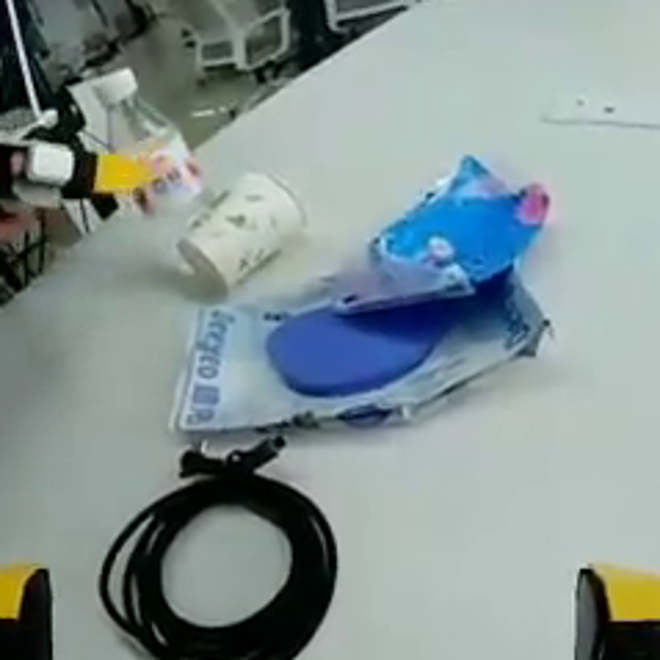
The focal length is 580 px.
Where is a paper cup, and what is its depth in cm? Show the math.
Location: (255, 219)
Edges: (217, 204), (267, 259)
Size in pixels = √((267 - 217)² + (259 - 204)²) = 74 px
Real size ≈ 5.5 cm
Depth = focal length × real size / size in pixels = 580 × 5.5 / 74 = 43.1 cm
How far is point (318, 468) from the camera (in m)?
0.281
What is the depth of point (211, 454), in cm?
31.4
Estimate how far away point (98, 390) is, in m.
0.400
